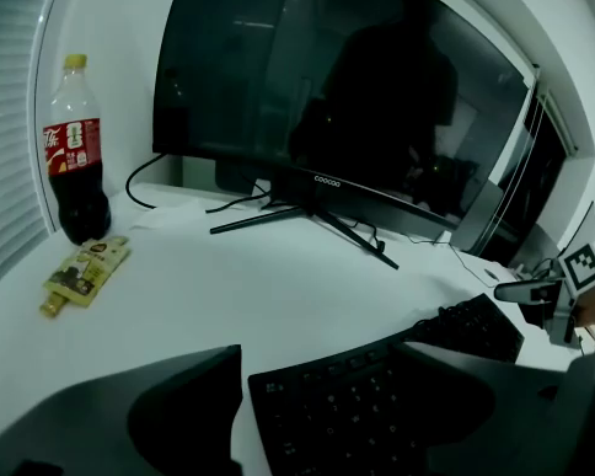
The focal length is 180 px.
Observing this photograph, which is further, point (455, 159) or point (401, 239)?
point (401, 239)

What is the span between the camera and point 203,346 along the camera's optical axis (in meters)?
0.143

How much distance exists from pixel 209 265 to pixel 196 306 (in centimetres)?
6.7

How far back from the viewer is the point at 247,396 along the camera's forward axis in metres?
0.112

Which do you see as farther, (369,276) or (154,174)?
(154,174)

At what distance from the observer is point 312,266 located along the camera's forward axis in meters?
0.274

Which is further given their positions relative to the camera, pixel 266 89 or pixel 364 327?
pixel 266 89

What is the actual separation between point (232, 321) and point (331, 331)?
4.05 inches

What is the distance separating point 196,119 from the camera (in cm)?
25.6

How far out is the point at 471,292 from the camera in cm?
30.7

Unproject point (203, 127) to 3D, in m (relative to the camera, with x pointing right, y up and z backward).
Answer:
(-0.151, 0.175, -0.263)

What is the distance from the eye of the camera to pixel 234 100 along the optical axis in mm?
240

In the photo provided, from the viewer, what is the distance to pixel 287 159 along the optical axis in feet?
0.941

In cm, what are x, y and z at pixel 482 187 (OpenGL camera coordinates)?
(37.1, 11.2, -26.7)

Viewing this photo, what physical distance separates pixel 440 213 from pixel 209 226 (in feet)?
1.436

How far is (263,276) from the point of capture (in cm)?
23.6

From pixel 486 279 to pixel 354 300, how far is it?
513 millimetres
